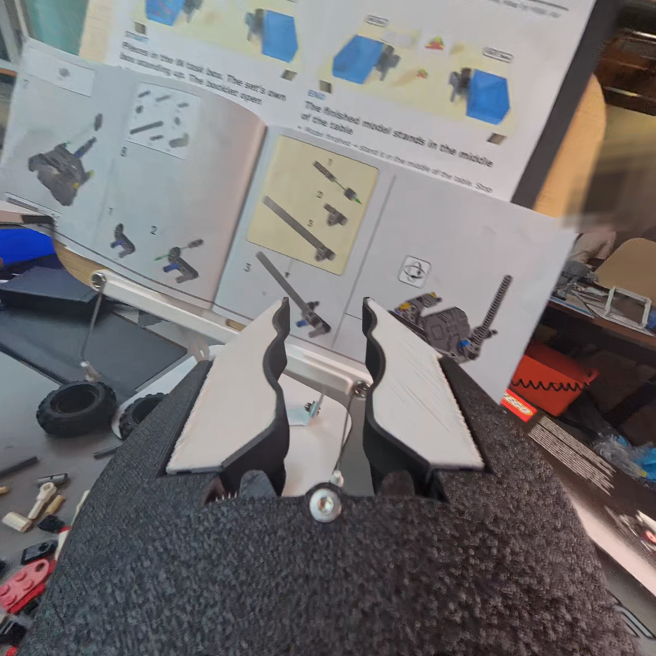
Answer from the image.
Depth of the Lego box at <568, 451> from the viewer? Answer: 20.4 centimeters
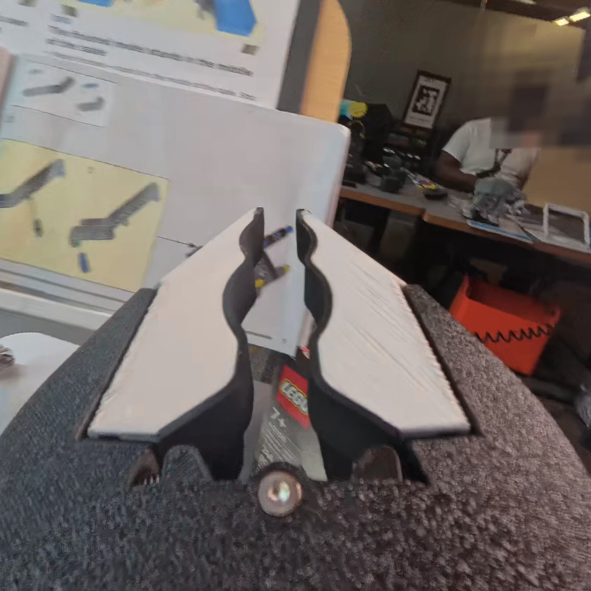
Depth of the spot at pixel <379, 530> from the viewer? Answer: 5.3 centimeters
